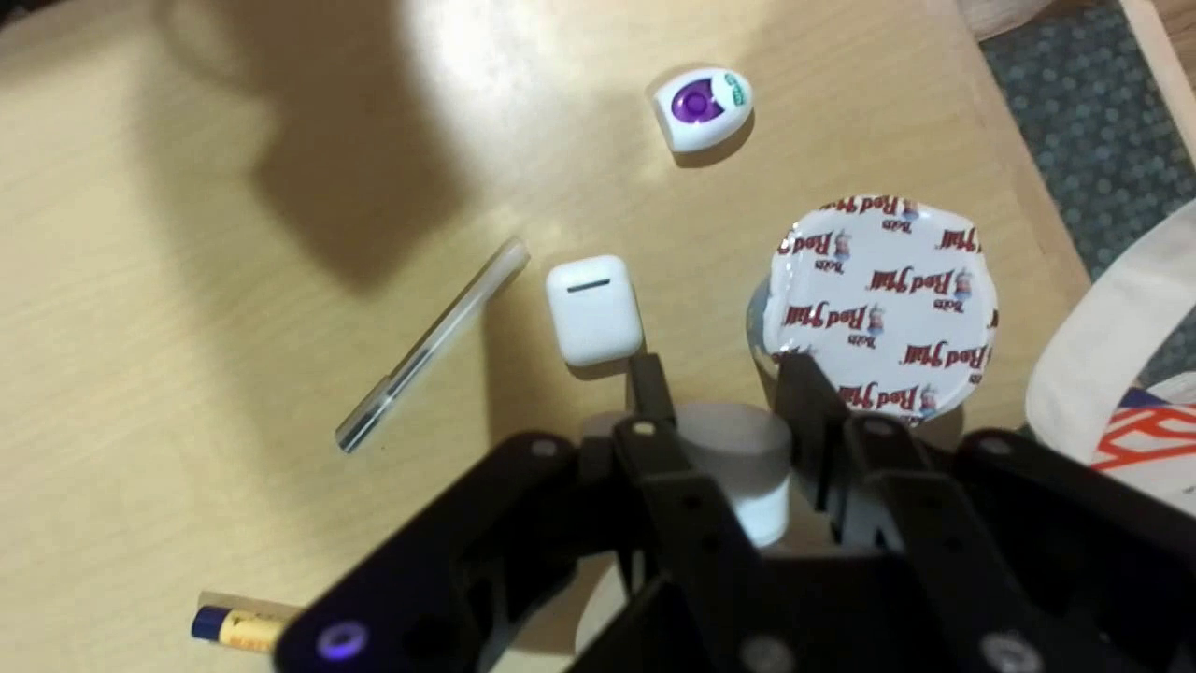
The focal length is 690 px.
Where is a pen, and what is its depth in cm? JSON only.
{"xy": [430, 347], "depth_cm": 36.3}
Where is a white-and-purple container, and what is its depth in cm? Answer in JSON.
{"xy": [704, 111], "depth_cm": 34.7}
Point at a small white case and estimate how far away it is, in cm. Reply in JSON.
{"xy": [595, 311], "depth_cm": 34.2}
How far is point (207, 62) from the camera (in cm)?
37.4
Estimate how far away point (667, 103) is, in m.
0.349
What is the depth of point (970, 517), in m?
0.096
